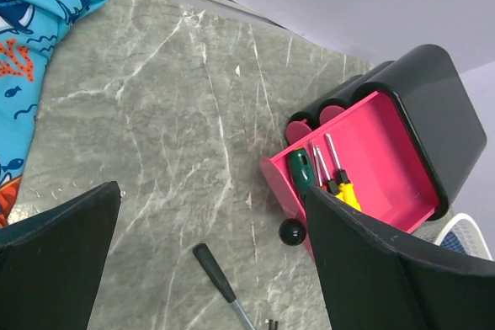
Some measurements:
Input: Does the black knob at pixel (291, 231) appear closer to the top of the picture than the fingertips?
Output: no
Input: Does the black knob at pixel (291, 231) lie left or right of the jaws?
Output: right
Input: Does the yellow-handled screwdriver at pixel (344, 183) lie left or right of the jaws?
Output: right
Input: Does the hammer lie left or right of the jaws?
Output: left
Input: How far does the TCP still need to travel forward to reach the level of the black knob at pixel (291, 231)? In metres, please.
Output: 0.082
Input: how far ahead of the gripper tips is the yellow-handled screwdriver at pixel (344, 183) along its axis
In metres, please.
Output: 0.144
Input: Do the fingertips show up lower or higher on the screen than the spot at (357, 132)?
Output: lower
